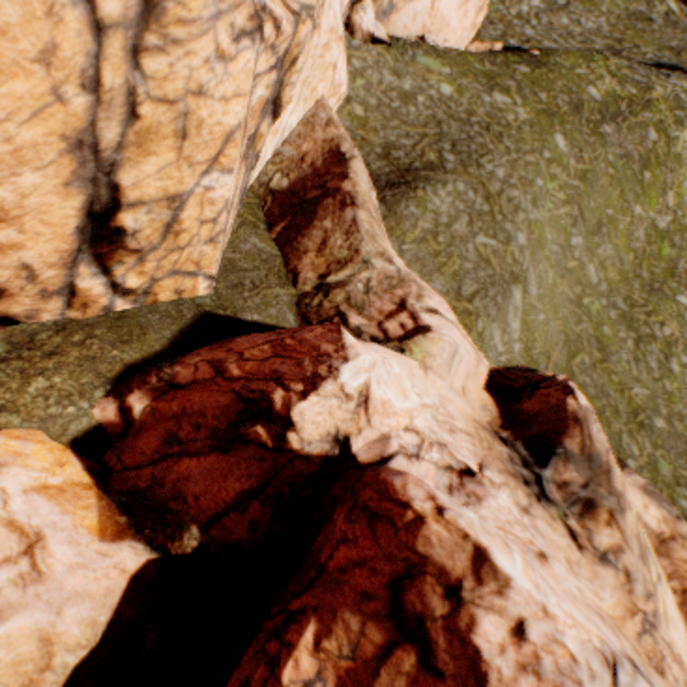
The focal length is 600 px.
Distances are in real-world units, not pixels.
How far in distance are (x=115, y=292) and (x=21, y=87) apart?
23.5ft

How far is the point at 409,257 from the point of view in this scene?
2384 cm

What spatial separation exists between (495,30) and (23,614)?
51.9m

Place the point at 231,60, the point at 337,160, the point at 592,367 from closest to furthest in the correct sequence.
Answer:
1. the point at 231,60
2. the point at 337,160
3. the point at 592,367

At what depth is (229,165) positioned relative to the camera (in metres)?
15.6

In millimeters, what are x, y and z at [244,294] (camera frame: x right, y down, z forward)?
(-3409, -1615, 19835)

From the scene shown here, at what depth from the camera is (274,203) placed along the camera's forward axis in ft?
74.9

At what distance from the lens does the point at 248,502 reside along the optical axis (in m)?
13.0

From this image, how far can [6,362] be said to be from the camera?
14.3 m

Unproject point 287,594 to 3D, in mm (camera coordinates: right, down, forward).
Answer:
(-1155, 4940, 11675)

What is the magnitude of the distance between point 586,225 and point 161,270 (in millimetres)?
24155

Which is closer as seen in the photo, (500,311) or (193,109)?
(193,109)

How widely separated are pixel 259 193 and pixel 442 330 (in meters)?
8.84

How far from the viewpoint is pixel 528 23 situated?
52553 millimetres

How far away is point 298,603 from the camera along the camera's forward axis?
1140 cm

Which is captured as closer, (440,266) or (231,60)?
(231,60)

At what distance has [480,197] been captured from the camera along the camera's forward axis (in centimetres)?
2716

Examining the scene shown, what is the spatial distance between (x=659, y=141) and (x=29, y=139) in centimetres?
3961

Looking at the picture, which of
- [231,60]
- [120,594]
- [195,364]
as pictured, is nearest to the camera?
[120,594]

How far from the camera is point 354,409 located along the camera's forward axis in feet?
49.3

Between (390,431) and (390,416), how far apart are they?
39cm

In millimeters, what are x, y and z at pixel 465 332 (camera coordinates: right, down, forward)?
(4458, -402, 23325)
